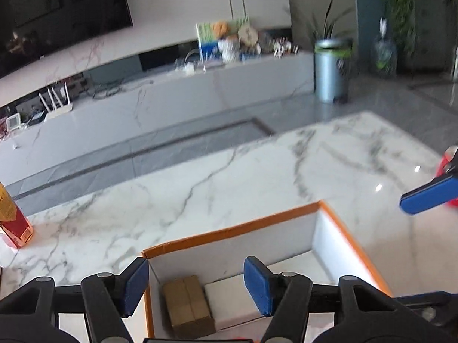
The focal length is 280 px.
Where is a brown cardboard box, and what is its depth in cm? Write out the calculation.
Pixel: (188, 305)
Edge pixels: (167, 314), (208, 301)
Apparent size = sqrt((208 - 167)^2 + (314 - 301)^2) = 43 px
Physical size ≈ 4.5 cm
Depth = focal length * physical size / apparent size = 280 * 4.5 / 43 = 29.3 cm
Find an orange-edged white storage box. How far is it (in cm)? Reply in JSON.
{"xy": [234, 233], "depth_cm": 29.9}
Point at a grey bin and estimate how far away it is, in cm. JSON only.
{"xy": [332, 70], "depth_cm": 163.2}
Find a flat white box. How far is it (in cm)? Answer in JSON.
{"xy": [229, 300], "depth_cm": 31.3}
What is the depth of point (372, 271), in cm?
23.0
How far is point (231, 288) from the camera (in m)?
0.325
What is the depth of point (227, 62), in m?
1.679
